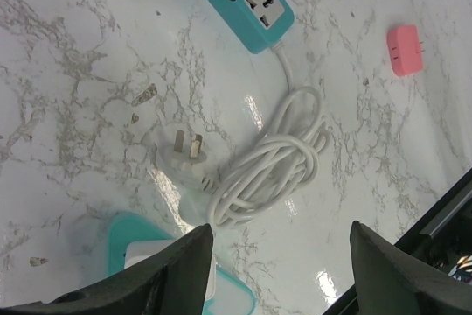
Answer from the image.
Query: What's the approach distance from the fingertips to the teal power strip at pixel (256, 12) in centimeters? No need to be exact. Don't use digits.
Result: twenty-four centimetres
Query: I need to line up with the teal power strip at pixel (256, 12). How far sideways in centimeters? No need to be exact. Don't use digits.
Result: two centimetres left
